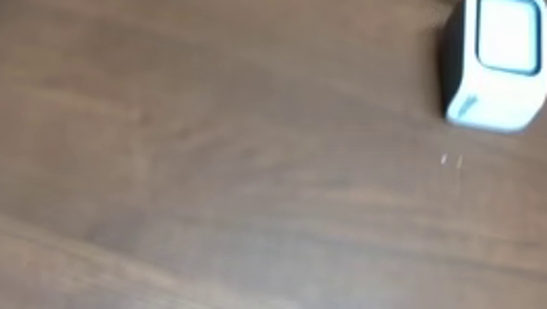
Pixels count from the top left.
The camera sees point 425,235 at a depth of 59.2 cm.
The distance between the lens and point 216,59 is 62.9 cm.
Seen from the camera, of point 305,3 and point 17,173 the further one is point 305,3.
